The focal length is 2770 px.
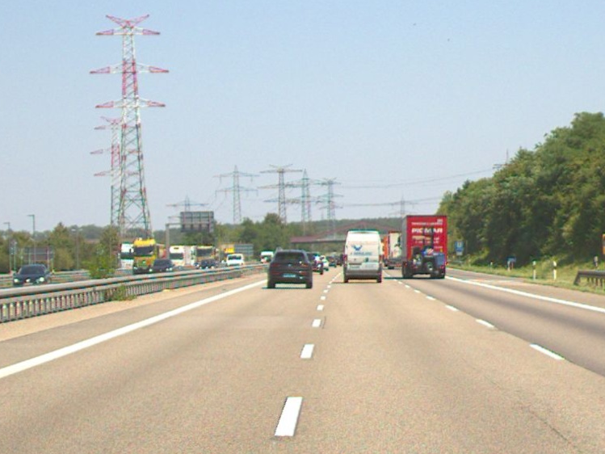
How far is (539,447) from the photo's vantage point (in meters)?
20.7

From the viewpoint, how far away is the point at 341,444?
69.9 feet

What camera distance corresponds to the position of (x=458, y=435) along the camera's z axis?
22.5 metres

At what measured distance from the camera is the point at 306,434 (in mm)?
22866

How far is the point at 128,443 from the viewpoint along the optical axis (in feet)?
70.4

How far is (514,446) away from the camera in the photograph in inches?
835

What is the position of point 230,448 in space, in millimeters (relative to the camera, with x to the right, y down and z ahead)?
(-531, 1635, 20564)

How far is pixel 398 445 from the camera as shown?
70.2 feet

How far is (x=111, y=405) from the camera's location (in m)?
26.7

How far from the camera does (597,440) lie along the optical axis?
71.4 feet
